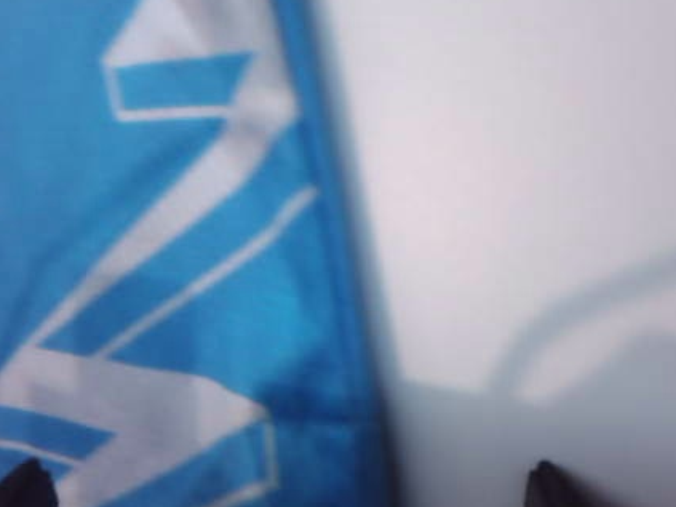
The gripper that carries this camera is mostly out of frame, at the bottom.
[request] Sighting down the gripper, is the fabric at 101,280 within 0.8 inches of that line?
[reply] no
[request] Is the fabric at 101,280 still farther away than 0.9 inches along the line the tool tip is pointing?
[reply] yes
